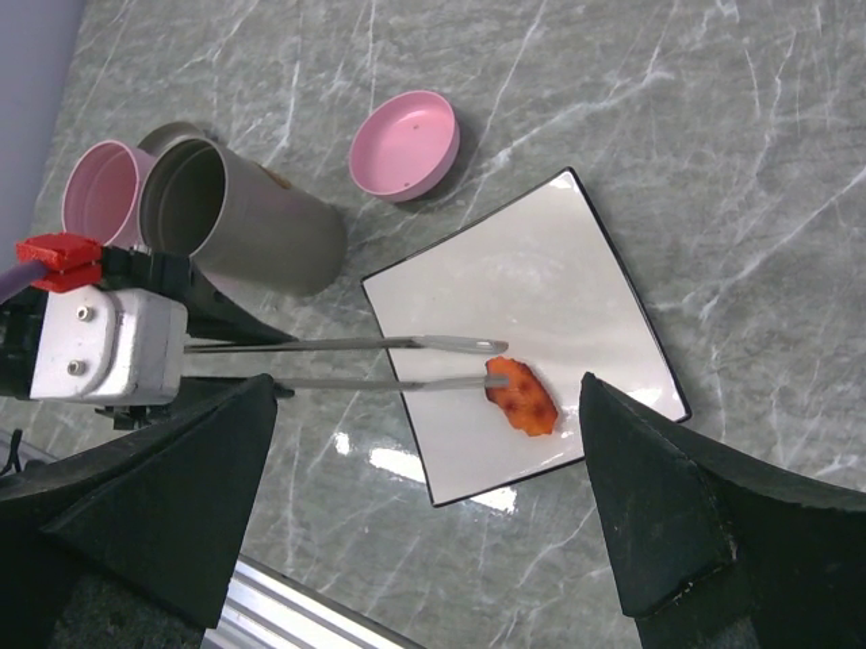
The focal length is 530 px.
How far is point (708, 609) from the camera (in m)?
0.076
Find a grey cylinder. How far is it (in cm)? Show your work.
Pixel: (263, 237)
Endpoints: (146, 181), (342, 260)
Apparent span = sqrt((342 - 146)**2 + (260 - 181)**2) = 211 px
Real span ~ 18.2 cm
Distance = focal length * real span / apparent span = 530 * 18.2 / 211 = 45.7 cm
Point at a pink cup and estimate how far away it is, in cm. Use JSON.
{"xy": [106, 181], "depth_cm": 51.2}
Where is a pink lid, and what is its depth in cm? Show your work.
Pixel: (407, 142)
Endpoints: (363, 190), (449, 104)
Apparent span = sqrt((449 - 363)**2 + (190 - 104)**2) = 122 px
Real span ~ 11.2 cm
Distance = focal length * real span / apparent span = 530 * 11.2 / 122 = 48.7 cm
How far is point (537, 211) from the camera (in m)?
0.439
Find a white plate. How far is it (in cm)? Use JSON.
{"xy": [533, 277], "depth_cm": 43.9}
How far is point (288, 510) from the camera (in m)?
0.527
